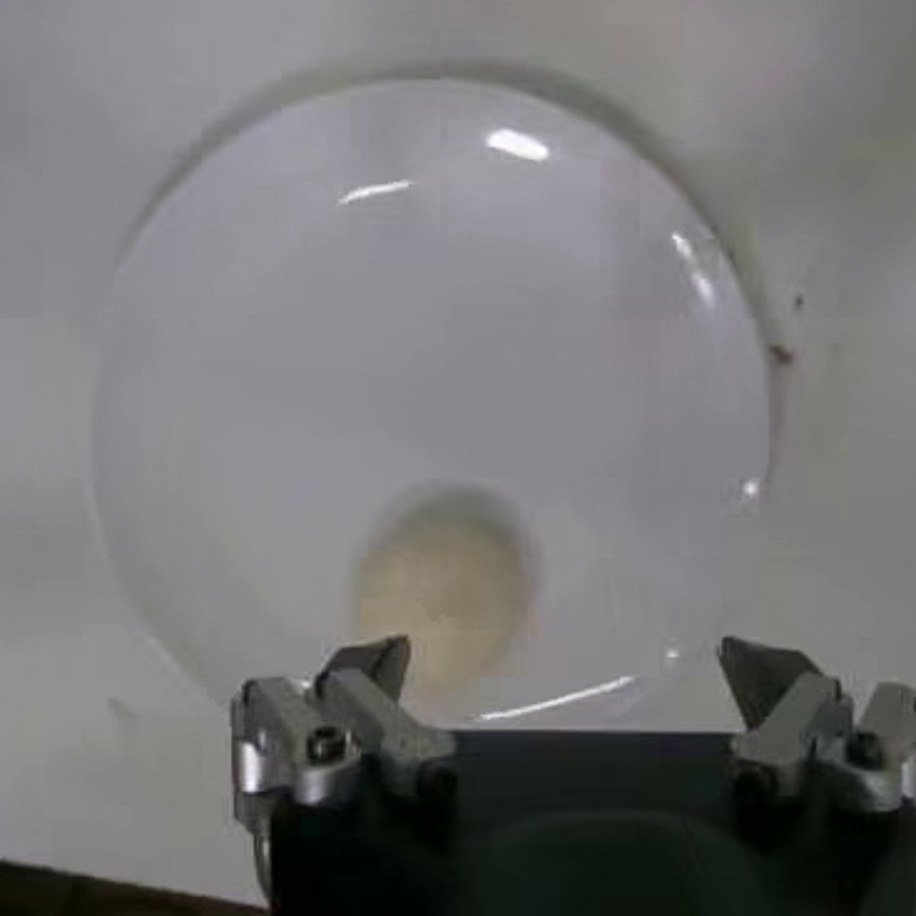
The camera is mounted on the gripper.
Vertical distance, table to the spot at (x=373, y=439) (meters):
0.000
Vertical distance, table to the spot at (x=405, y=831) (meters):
0.289
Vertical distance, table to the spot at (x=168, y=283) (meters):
0.021
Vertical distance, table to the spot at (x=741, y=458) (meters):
0.016
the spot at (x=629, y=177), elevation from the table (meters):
0.030
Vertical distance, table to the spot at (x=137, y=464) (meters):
0.015
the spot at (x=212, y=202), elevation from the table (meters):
0.025
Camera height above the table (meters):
0.399
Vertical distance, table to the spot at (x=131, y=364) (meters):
0.020
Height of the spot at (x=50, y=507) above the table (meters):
0.000
